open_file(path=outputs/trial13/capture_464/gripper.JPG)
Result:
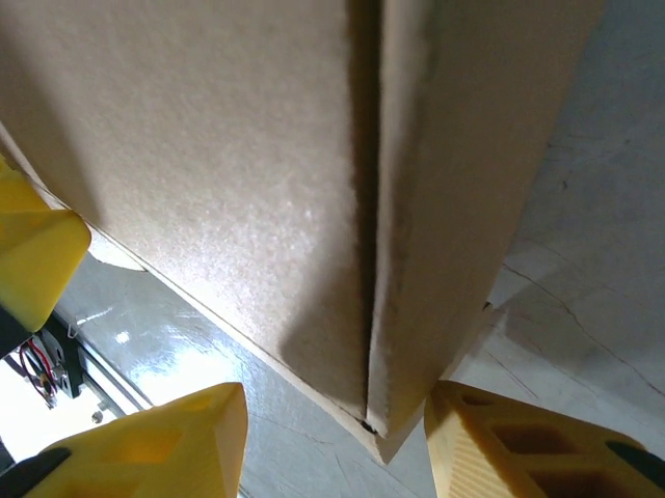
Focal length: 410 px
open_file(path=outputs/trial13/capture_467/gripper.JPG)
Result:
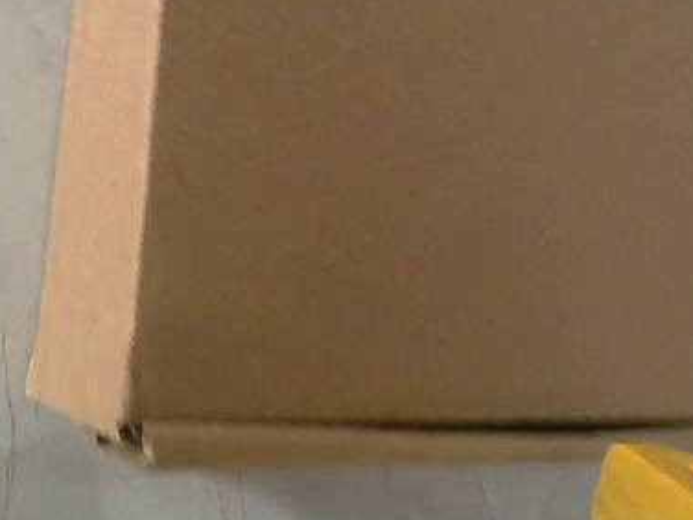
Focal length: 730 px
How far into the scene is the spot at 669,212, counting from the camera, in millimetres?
The camera sees the spot at 669,212 at a depth of 135 mm.
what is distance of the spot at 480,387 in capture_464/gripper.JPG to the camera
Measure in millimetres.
From where the picture was taken, the spot at 480,387 in capture_464/gripper.JPG is about 113 mm away.
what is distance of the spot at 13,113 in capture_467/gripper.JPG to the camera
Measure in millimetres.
From the lens, the spot at 13,113 in capture_467/gripper.JPG is about 124 mm away.
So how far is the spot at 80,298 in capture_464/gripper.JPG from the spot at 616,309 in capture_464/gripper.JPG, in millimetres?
The distance of the spot at 80,298 in capture_464/gripper.JPG from the spot at 616,309 in capture_464/gripper.JPG is about 303 mm.
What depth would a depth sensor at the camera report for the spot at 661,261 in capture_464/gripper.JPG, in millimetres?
The distance between the lens and the spot at 661,261 in capture_464/gripper.JPG is 79 mm.
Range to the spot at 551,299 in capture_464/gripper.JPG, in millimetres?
Looking through the camera, the spot at 551,299 in capture_464/gripper.JPG is about 94 mm away.
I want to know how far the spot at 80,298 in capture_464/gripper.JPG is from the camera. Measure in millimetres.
Looking through the camera, the spot at 80,298 in capture_464/gripper.JPG is about 279 mm away.
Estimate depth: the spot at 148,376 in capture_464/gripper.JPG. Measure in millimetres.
The z-distance from the camera to the spot at 148,376 in capture_464/gripper.JPG is 252 mm.
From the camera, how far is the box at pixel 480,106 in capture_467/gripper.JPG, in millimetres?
The picture puts the box at pixel 480,106 in capture_467/gripper.JPG at a depth of 115 mm.
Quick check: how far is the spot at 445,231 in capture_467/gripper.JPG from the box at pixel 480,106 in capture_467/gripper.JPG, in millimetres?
From the spot at 445,231 in capture_467/gripper.JPG to the box at pixel 480,106 in capture_467/gripper.JPG it is 21 mm.
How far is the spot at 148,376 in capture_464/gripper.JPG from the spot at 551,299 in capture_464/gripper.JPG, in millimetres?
Taking depth into account, the spot at 148,376 in capture_464/gripper.JPG and the spot at 551,299 in capture_464/gripper.JPG are 237 mm apart.
